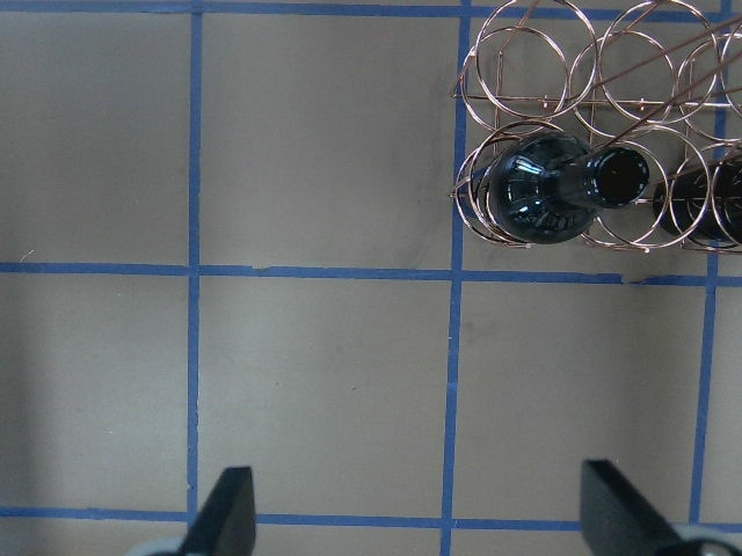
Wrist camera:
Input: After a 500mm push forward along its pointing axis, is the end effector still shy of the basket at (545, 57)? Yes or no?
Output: No.
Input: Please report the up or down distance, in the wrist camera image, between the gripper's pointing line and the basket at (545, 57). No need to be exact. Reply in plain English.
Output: Approximately 228mm up.
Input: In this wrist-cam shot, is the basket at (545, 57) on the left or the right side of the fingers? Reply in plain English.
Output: Right!
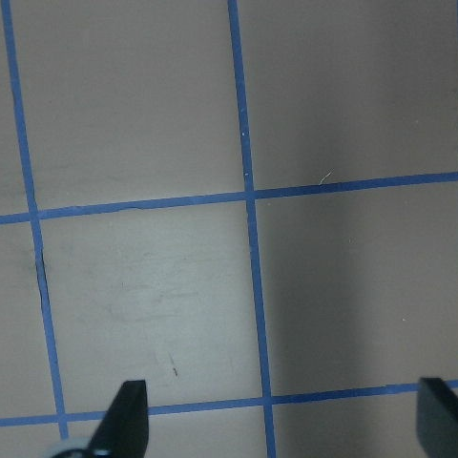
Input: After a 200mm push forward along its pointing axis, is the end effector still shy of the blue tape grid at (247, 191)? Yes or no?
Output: Yes.
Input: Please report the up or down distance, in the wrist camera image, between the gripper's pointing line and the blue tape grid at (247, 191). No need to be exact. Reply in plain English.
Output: Approximately 66mm up.
